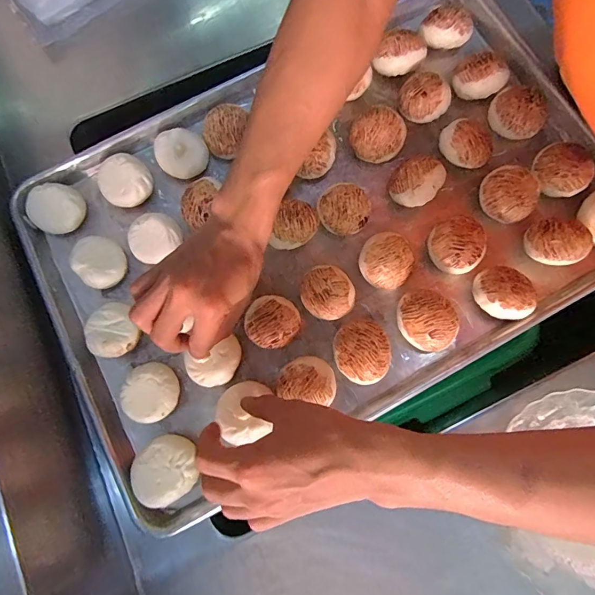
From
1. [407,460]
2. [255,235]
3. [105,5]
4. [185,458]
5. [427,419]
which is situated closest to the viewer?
[407,460]

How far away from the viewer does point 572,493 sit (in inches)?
9.55

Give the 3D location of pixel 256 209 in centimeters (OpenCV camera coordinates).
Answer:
(-3.4, -7.3, 32.9)

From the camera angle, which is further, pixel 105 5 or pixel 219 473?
pixel 105 5

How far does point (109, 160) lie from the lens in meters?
0.439

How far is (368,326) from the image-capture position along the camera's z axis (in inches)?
15.05

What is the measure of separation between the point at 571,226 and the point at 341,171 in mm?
247

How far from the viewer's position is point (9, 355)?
47.8 cm

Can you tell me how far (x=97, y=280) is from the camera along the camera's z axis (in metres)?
0.413

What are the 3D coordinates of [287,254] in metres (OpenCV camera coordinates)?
(-0.011, -0.048, 0.437)

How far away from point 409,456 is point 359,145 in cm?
32.3

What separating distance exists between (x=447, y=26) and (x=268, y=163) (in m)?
0.320

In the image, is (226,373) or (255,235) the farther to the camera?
(226,373)

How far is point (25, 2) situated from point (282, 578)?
0.745 metres

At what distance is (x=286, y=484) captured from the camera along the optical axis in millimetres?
267

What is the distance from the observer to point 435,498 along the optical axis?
0.865ft

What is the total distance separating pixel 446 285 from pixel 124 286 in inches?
13.79

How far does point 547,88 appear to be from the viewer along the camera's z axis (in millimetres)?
471

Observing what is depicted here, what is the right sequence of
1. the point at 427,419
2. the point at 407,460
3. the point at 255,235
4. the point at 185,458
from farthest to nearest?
1. the point at 427,419
2. the point at 185,458
3. the point at 255,235
4. the point at 407,460

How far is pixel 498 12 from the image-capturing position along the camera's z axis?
472 mm

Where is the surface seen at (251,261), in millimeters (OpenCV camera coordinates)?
(-38, -30, 332)

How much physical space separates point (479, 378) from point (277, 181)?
0.343 m

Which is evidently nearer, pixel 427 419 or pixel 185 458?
pixel 185 458
